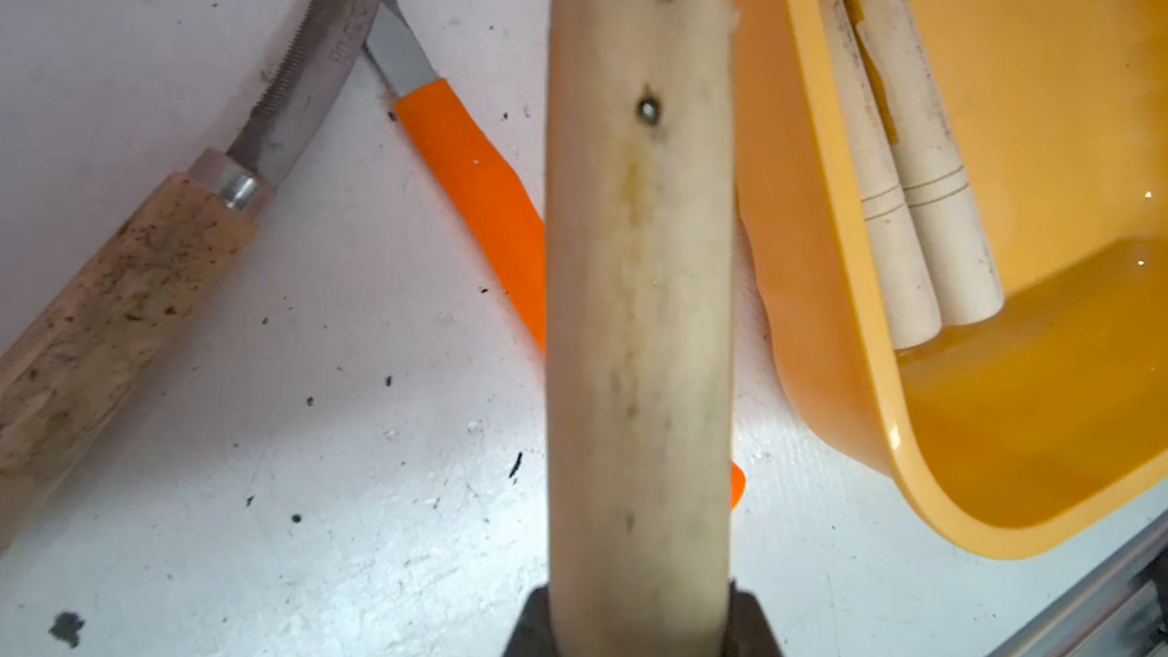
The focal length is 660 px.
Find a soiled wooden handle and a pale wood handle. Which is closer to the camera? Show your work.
Soiled wooden handle: pixel (145, 268), depth ≈ 14.0 cm
Pale wood handle: pixel (903, 276), depth ≈ 21.0 cm
Depths: 14.0 < 21.0
Closer to the camera: soiled wooden handle
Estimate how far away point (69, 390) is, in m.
0.13
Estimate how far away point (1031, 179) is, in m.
0.27
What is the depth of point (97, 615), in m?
0.15
